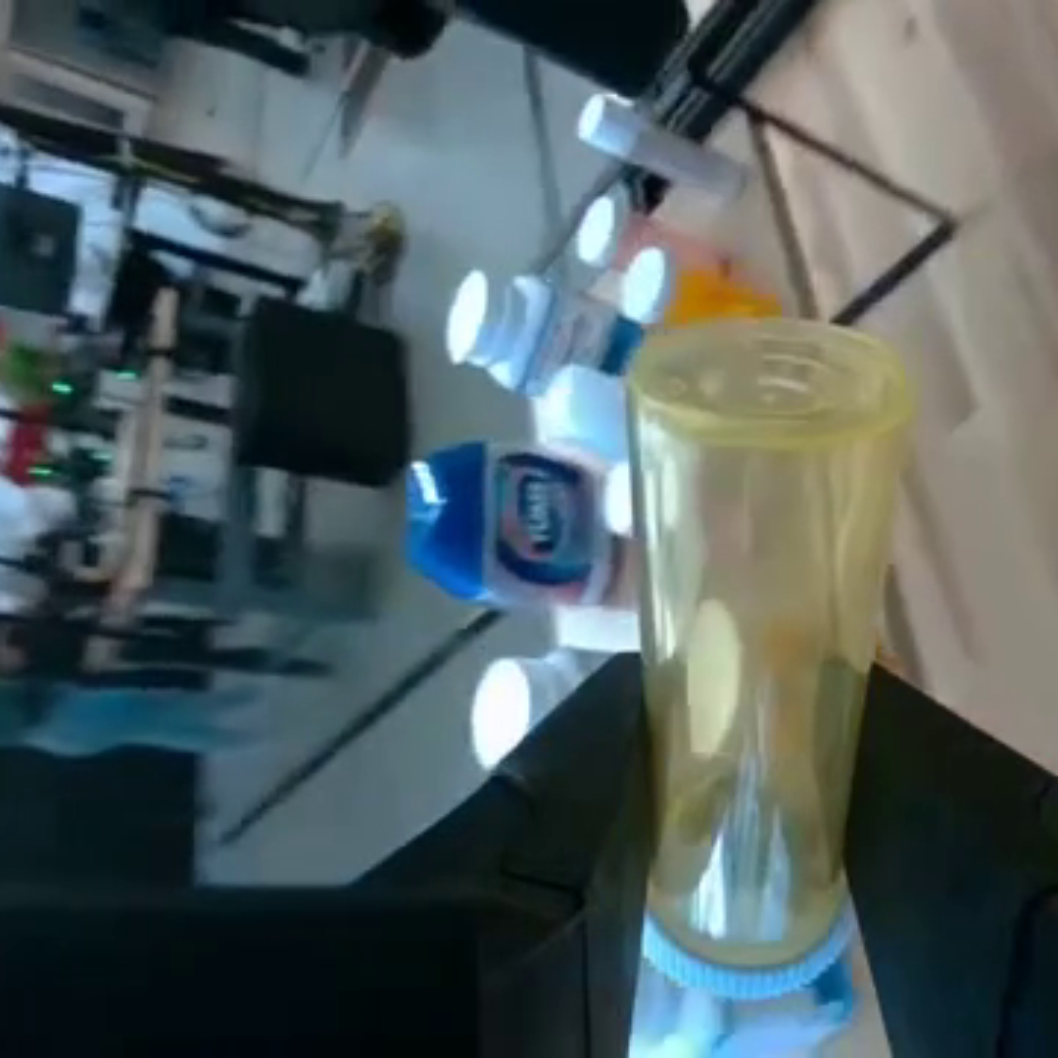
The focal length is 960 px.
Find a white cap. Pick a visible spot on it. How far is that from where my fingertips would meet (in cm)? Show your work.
Where the fingertips would meet: pixel (758, 703), depth ≈ 11.0 cm
White cap: pixel (648, 292), depth ≈ 34.1 cm
Forward = object depth - fingertip depth = 34.1 - 11.0 = 23.1 cm
Right of the fingertips ≈ -1.8 cm
Down from the fingertips ≈ -10.7 cm
Straight-line distance = sqrt(forward^2 + right^2 + down^2) = sqrt(23.1^2 + (-1.8)^2 + (-10.7)^2) = 25.5 cm
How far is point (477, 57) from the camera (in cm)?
354.3
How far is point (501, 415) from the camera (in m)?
2.942
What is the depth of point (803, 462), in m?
0.074
